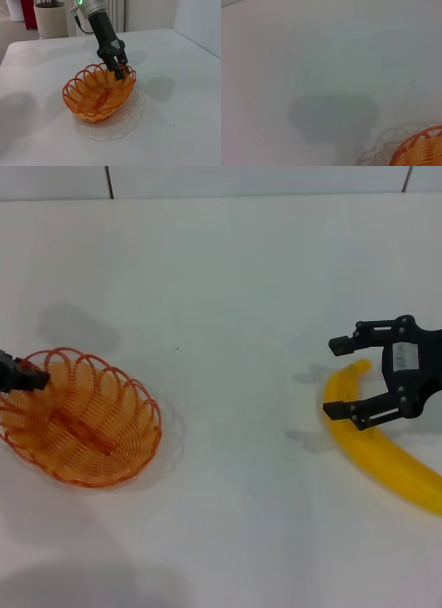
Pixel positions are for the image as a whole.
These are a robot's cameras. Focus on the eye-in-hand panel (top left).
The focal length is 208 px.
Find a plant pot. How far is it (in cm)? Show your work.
Position in the image: (50, 17)
Edges: (36, 20), (65, 17)
Span in the image = √((65 − 36)² + (20 − 17)²) = 29 px
Actual span ≈ 26.1 cm
Distance = focal length × actual span ÷ span in the image = 208 × 26.1 ÷ 29 = 187.2 cm
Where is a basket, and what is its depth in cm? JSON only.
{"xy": [97, 95], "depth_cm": 43.1}
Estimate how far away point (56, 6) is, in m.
1.994
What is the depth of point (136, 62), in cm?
56.7
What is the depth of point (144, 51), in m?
0.627
